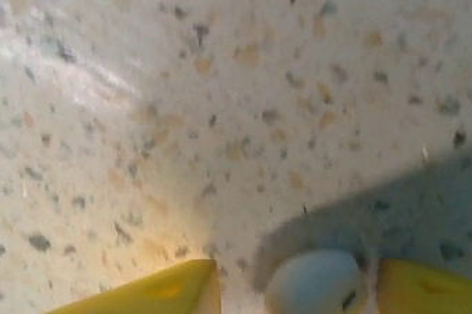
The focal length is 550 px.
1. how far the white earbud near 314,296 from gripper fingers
0.006 meters from the fingertips.
